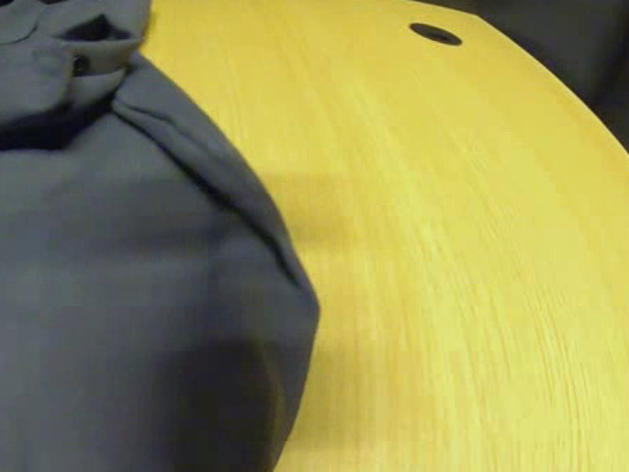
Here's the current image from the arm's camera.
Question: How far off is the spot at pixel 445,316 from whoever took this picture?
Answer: 7.6 in.

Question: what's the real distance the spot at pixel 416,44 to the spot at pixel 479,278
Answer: 11.2 in.

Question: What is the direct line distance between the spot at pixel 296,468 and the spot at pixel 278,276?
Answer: 3.5 in.

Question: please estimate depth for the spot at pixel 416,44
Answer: 15.3 in.

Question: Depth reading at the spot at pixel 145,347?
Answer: 6.0 in.

